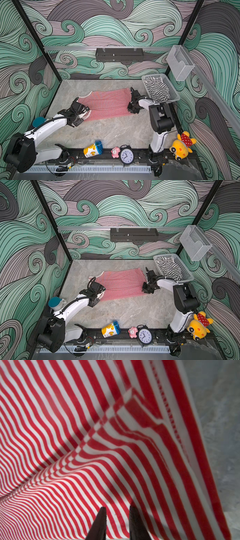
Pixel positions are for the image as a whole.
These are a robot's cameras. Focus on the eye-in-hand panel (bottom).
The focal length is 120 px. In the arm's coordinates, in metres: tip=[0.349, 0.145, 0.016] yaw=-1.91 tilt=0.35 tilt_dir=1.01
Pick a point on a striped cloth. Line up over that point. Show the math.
Striped cloth: pixel (54, 434)
Going straight down, the gripper lands at: (118, 504)
Gap right in the picture ≈ -0.056 m
Gap up in the picture ≈ 0.054 m
Picture right, in the arm's axes = (cos(yaw), sin(yaw)) = (cos(-1.91), sin(-1.91)) = (-0.333, -0.943)
Picture up, in the arm's axes = (-sin(yaw), cos(yaw)) = (0.943, -0.333)
Move = gap right · picture right + gap up · picture up = -0.056 · (-0.333, -0.943) + 0.054 · (0.943, -0.333) = (0.070, 0.035) m
New position = tip + move = (0.349, 0.145) + (0.070, 0.035) = (0.419, 0.180) m
Length of the move = √(0.070² + 0.035²) = 0.078 m
Lined up to begin with (within 0.02 m)? 0.078 ≥ 0.02, so no
